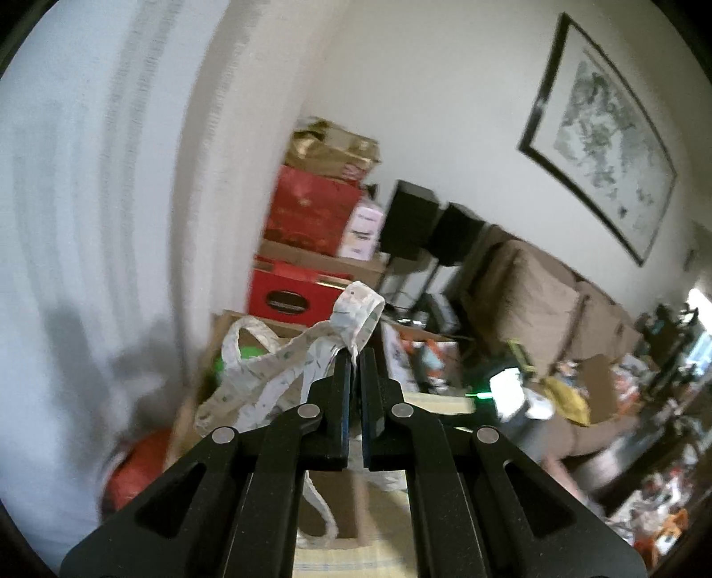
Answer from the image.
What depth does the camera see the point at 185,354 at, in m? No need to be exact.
Maybe 0.36 meters.
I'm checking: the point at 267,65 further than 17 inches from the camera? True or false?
False.
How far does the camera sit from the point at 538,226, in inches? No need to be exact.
Close to 45 inches.
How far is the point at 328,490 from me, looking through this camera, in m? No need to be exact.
Close to 0.32 meters.
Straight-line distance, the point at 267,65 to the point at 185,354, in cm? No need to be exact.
About 42 centimeters, straight-line.
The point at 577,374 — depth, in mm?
About 972 millimeters.
